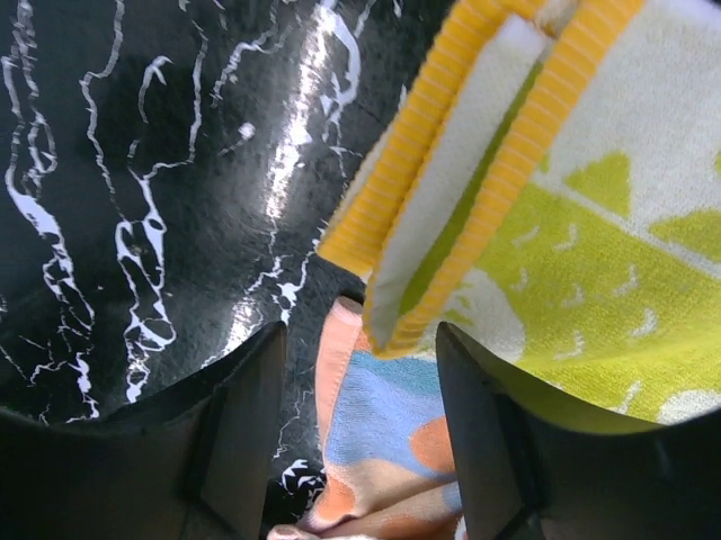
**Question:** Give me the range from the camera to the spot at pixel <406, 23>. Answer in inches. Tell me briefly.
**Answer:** Looking through the camera, the spot at pixel <406, 23> is about 5.4 in away.

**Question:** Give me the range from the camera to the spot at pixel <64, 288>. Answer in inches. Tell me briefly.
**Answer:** Looking through the camera, the spot at pixel <64, 288> is about 9.0 in away.

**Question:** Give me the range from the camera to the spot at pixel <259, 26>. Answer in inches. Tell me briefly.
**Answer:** Looking through the camera, the spot at pixel <259, 26> is about 5.7 in away.

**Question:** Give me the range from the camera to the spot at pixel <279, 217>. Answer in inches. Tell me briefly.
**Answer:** Looking through the camera, the spot at pixel <279, 217> is about 7.1 in away.

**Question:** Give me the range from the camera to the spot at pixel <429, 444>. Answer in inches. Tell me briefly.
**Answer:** Looking through the camera, the spot at pixel <429, 444> is about 8.7 in away.

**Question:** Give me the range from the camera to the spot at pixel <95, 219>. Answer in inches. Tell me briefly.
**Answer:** Looking through the camera, the spot at pixel <95, 219> is about 7.9 in away.

